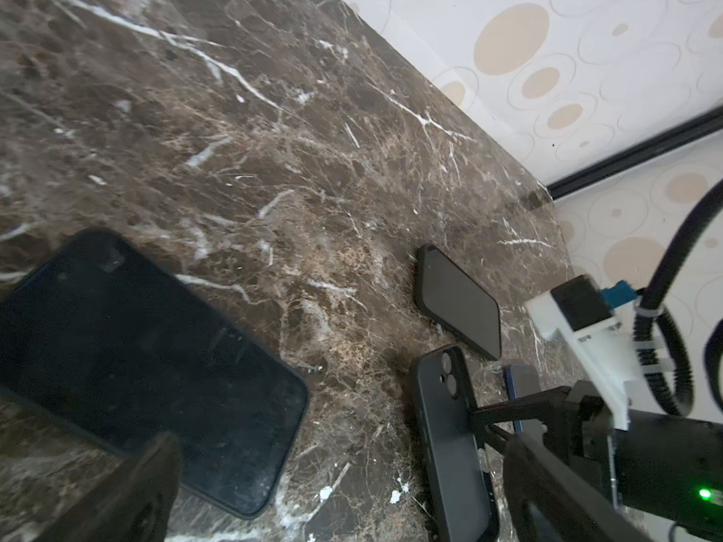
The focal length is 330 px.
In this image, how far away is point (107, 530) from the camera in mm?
63

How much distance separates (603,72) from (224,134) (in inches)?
25.53

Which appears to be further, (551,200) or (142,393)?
(551,200)

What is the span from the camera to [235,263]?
20.4 centimetres

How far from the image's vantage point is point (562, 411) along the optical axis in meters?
0.236

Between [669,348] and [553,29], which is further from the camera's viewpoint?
[553,29]

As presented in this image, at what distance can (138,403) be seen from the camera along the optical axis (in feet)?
0.467

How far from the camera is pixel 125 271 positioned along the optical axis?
152mm

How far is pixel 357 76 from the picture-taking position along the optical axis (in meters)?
0.366

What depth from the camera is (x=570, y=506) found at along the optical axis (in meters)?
0.072

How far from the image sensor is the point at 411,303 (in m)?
0.318

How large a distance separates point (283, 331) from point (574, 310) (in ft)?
0.656

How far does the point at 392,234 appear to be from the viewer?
1.074 ft

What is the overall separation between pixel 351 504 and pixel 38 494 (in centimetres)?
16.3

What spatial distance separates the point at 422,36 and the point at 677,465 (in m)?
0.524

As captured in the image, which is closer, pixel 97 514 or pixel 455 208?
pixel 97 514

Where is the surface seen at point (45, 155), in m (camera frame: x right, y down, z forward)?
(-0.156, -0.053, 0.150)

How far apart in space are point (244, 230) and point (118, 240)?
0.075m

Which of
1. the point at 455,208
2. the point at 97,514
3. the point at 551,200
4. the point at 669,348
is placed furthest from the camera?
the point at 551,200

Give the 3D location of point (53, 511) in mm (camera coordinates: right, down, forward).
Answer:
(-122, 89, 122)

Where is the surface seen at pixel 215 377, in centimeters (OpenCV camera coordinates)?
(-7.8, 5.3, 16.9)

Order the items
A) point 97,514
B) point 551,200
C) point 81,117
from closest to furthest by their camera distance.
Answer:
1. point 97,514
2. point 81,117
3. point 551,200

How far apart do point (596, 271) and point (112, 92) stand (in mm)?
893
